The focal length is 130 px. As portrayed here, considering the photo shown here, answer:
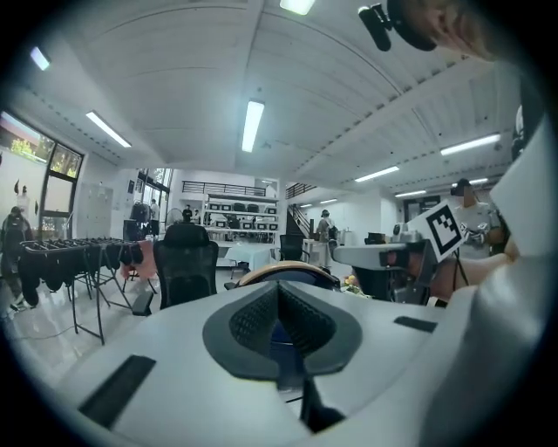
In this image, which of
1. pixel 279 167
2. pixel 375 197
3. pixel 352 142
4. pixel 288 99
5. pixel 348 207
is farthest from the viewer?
pixel 348 207

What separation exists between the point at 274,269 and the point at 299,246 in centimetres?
259.8

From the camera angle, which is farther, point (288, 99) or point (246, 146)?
point (246, 146)

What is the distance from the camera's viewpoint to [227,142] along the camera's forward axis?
245.2 centimetres

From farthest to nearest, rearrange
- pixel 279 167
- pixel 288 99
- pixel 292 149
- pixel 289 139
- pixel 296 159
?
pixel 279 167 > pixel 296 159 > pixel 292 149 > pixel 289 139 > pixel 288 99

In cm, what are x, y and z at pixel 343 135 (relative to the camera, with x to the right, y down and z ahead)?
(123.2, -155.3, 204.6)

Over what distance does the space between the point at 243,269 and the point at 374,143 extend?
403.8 cm

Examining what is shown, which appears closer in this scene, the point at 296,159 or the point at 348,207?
the point at 296,159

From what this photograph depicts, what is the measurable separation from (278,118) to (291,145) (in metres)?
0.829

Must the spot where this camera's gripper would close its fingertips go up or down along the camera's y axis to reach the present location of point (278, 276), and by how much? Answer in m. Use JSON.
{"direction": "down", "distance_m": 0.076}

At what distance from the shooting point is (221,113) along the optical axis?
1.626 m

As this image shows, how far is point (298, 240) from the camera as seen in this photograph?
287.0 centimetres

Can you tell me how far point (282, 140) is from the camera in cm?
242.2

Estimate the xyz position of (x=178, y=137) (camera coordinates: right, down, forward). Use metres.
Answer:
(-2.020, -1.675, 2.048)

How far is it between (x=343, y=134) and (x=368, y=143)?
2.007ft

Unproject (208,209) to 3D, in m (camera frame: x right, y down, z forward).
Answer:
(-1.644, -0.230, 2.947)

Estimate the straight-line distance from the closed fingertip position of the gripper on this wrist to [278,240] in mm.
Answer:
3602

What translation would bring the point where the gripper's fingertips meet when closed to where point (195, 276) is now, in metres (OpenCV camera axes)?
(-0.660, 0.401, 0.797)

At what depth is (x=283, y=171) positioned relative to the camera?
390.3cm

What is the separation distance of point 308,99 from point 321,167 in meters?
2.202

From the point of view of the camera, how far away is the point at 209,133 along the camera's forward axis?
2.087m

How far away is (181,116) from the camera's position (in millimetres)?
1538

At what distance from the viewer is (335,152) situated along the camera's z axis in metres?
2.414

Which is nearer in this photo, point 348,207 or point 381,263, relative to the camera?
point 381,263

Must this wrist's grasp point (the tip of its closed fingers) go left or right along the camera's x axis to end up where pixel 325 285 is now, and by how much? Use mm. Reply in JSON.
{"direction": "right", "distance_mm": 110}

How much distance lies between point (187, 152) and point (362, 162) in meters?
4.392

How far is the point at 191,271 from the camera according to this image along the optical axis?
89.1cm
